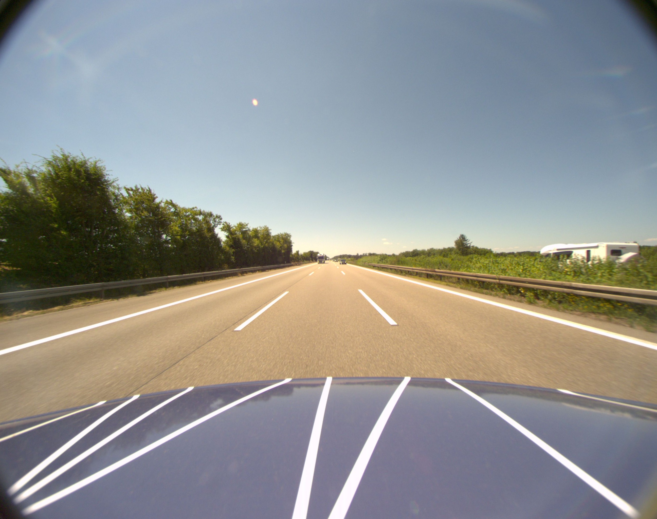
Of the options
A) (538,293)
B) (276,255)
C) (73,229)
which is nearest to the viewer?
(538,293)

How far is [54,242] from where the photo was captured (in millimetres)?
10812

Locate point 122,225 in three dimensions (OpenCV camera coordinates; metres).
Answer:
(-12.53, -2.18, 13.93)

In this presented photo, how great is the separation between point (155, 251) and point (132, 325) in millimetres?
12755

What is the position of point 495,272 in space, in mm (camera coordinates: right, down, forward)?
(7761, 477, 10833)

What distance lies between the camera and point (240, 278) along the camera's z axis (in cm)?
2175

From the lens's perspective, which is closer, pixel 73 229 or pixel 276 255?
pixel 73 229

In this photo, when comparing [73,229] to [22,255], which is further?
[73,229]

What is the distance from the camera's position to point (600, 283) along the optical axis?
658 centimetres

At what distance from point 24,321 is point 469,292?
15824mm

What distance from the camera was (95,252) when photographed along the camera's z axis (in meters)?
12.5

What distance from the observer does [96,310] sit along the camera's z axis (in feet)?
28.4

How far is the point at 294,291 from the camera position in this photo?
473 inches

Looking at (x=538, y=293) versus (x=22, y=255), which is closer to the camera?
(x=538, y=293)

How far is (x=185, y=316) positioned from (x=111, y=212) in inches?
460

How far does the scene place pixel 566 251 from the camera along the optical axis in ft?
61.8

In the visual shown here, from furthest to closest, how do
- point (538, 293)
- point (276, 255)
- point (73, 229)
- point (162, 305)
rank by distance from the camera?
point (276, 255)
point (73, 229)
point (162, 305)
point (538, 293)

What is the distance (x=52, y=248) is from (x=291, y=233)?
189 ft

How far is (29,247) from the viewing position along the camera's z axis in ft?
31.8

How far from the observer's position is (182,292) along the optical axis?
1326cm

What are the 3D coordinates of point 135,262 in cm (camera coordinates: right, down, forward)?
(-1236, 4, 1473)

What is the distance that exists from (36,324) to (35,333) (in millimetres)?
1495

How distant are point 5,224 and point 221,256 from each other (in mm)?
17960
